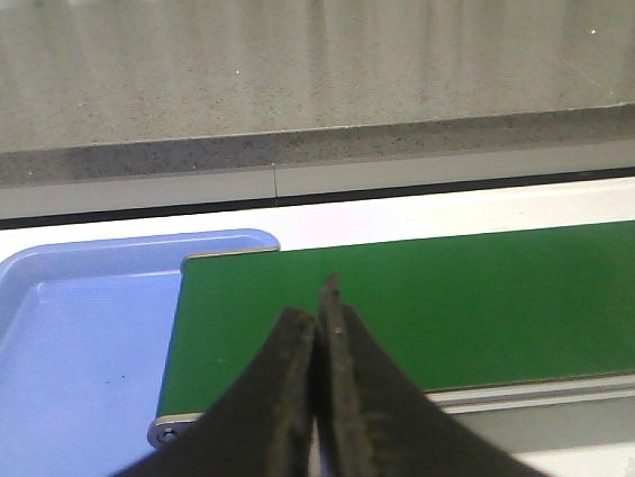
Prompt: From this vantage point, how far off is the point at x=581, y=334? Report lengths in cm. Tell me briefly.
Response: Maybe 36.4 cm.

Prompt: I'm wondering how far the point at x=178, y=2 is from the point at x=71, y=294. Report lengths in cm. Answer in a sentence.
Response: I get 75.5 cm.

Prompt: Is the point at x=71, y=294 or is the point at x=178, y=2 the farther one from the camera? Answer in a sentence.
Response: The point at x=178, y=2 is the farther one.

